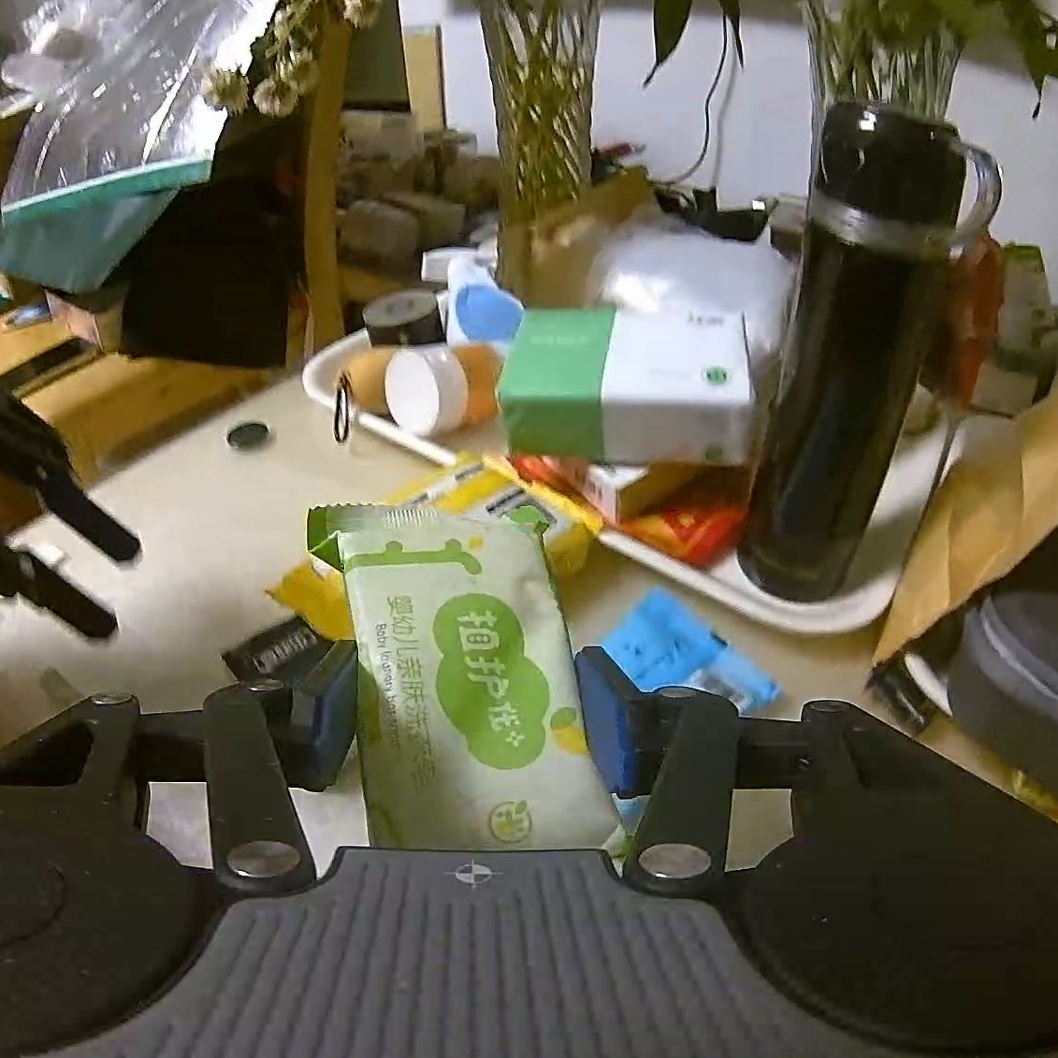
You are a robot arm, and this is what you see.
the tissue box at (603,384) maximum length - 13.1 centimetres
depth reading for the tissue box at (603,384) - 34.9 centimetres
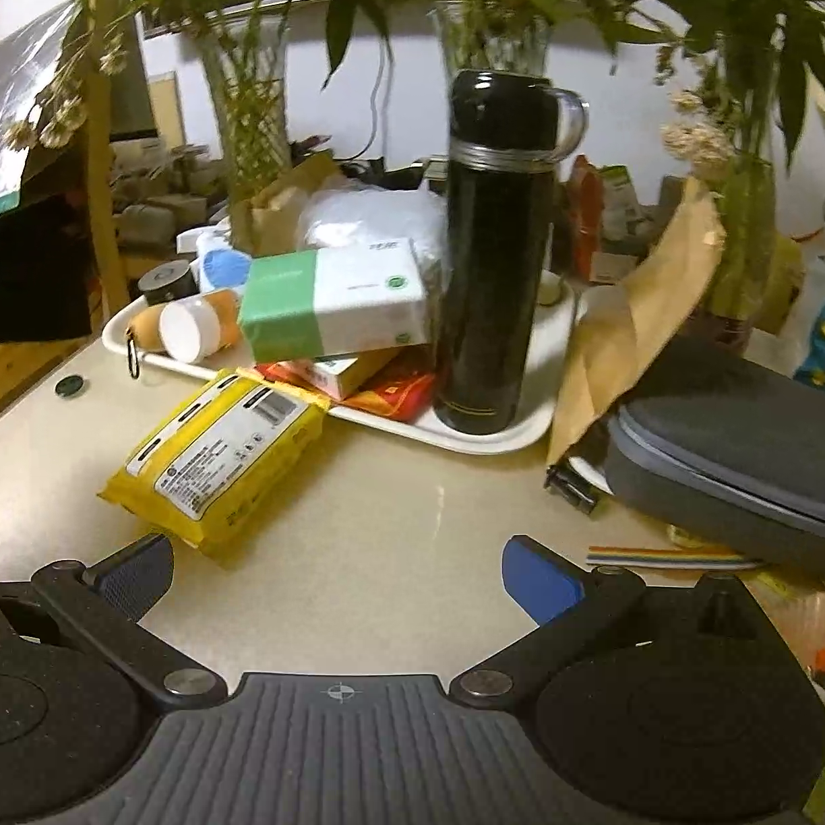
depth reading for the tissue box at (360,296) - 34.1 centimetres
